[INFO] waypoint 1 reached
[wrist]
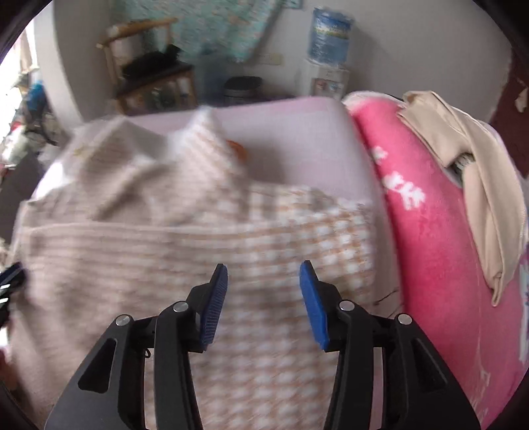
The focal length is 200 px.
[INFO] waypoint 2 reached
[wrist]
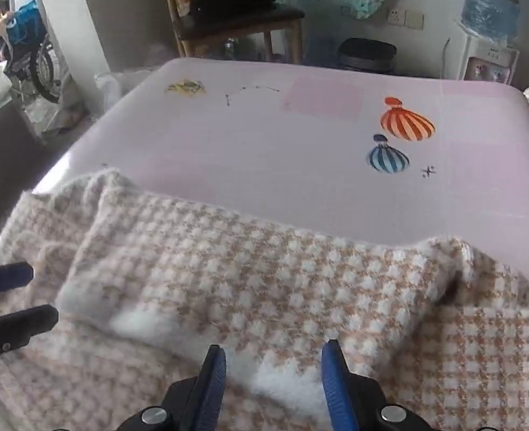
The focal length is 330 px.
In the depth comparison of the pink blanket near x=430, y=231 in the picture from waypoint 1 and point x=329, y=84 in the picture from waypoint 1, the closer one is the pink blanket near x=430, y=231 in the picture from waypoint 1.
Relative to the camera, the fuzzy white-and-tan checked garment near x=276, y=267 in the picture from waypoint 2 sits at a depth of 0.193m.
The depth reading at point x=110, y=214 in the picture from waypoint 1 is 0.175m.
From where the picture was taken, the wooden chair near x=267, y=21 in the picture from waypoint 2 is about 0.953m away.
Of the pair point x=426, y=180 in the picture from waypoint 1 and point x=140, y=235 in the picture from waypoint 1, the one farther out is point x=426, y=180 in the picture from waypoint 1.
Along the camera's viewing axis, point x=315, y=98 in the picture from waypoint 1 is 0.287m out.
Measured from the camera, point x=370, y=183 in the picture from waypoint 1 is 0.192m away.
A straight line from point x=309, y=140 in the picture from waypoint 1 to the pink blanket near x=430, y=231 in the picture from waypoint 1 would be 0.175m long.
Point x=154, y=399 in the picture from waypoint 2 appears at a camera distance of 0.146m.
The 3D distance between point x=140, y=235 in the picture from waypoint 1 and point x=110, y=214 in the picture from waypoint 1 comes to 0.076m.
